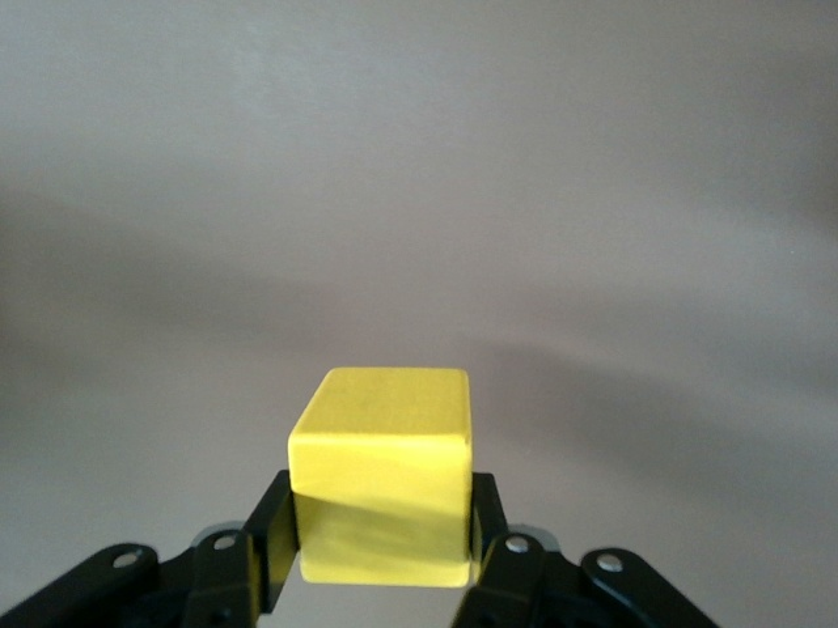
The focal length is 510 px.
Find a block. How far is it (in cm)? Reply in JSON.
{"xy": [380, 438], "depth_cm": 13.2}
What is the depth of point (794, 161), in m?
0.309
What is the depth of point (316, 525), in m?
0.139
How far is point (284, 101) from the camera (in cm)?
34.6
